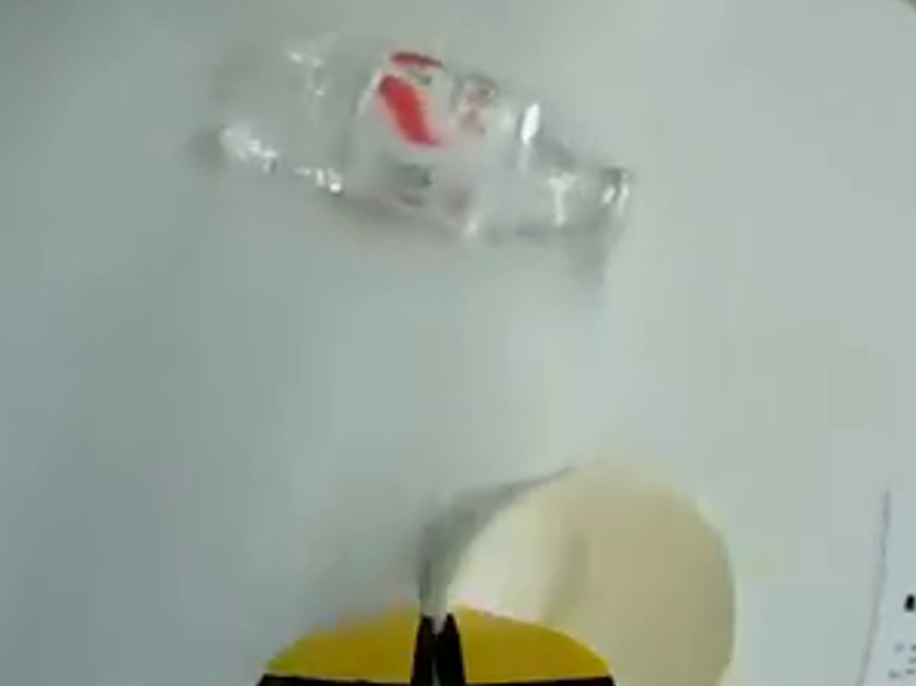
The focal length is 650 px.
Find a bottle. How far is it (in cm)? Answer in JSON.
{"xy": [390, 127], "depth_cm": 21.3}
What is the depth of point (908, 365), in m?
0.28
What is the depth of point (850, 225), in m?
0.30
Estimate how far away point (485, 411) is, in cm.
23.8
